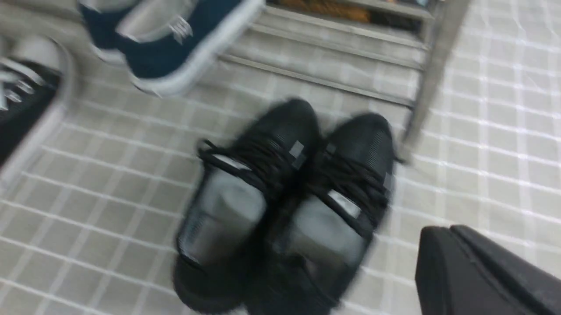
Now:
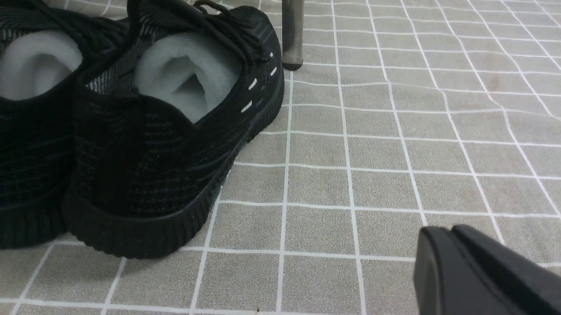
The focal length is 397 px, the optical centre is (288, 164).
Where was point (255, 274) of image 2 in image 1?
out of view
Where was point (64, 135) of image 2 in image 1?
[249, 255]
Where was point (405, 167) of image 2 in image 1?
hidden
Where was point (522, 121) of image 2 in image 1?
out of view
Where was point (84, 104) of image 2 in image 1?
[273, 265]
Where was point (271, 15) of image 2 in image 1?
[396, 89]
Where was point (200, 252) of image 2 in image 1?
out of view
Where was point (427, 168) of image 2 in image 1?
hidden
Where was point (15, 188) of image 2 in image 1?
[220, 288]
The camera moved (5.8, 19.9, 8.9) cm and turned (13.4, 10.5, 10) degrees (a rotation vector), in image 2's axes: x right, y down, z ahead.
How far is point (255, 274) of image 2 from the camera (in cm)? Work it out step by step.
In image 1: out of view, so can't triangulate
Depth ~ 24.3 cm
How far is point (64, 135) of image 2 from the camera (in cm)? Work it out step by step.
In image 1: (249, 255)
Lens distortion: small
With the camera's turn undone = (249, 255) rotated by (-13.4, -10.5, -10) degrees = (194, 378)
Parallax in y = 378 - 135 = 243 px
Pixels from centre = 378 - 164 = 214 px
Depth = (focal length * move down - pixels from centre * move ahead) / parallax = (397 * 19.9 - 214 * 8.9) / 243 = (7900.3 - 1904.6) / 243 = 5995.7 / 243 = 24.7 cm
